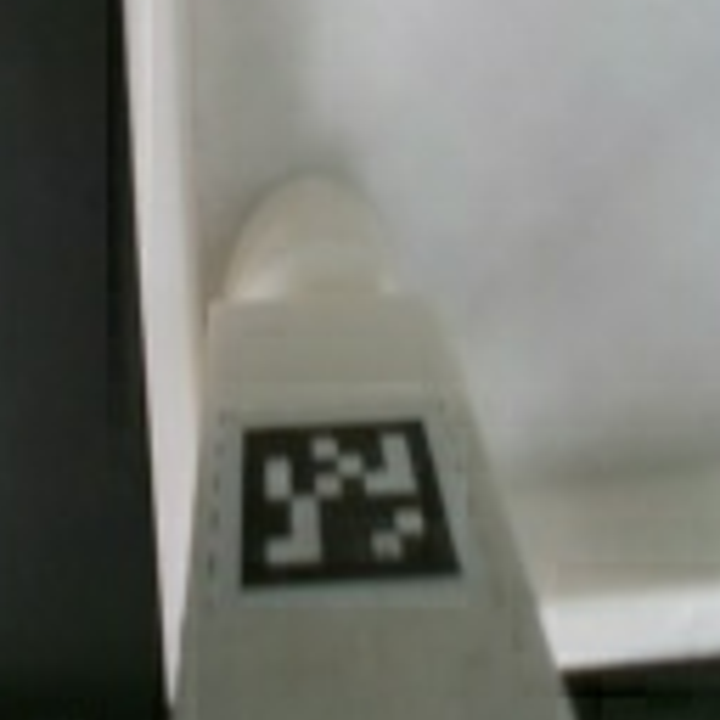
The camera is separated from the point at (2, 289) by 151 millimeters.
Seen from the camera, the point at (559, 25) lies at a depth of 153 millimeters.
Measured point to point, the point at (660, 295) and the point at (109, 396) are 100 millimeters apart.
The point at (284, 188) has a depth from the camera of 151 millimeters.
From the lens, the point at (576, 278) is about 162 millimeters away.
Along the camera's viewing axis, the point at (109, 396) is 157 millimeters out.
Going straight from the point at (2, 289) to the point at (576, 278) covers 101 millimeters.
